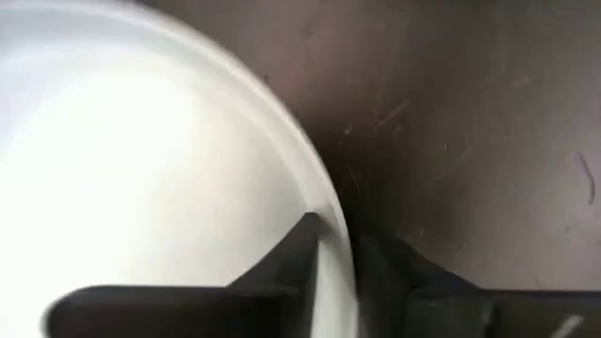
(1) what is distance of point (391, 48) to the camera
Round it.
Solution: 0.11 metres
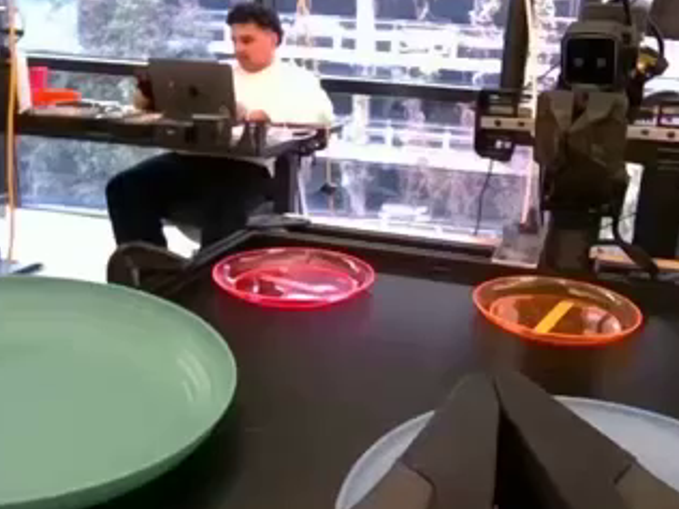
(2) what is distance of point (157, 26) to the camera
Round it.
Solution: 3.41 metres
